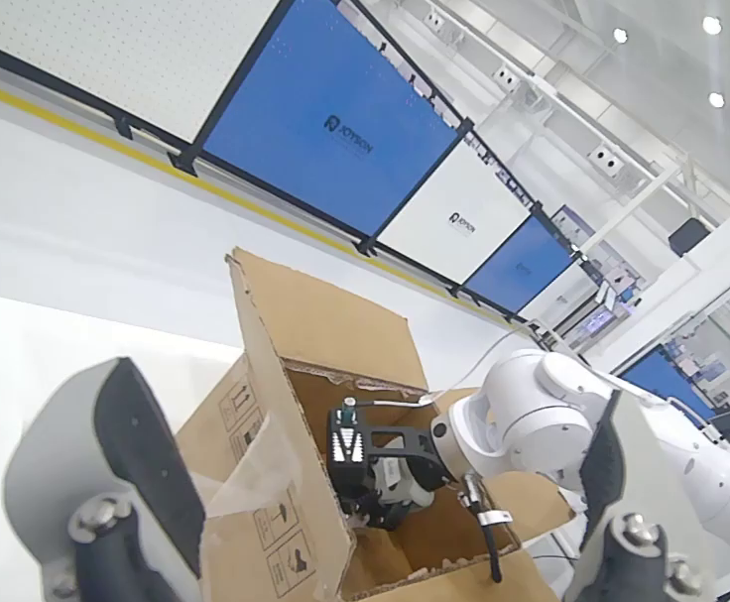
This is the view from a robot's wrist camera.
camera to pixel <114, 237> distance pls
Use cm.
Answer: Roughly 173.0 cm.
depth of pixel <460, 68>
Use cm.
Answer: Estimated at 713.1 cm.
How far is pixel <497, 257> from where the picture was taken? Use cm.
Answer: That's 444.0 cm.
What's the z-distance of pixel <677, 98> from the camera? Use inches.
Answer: Pixel <677, 98> sits about 292.3 in away.
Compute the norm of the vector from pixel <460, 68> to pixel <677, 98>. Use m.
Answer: roughly 3.447 m
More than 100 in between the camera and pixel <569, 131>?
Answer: Yes
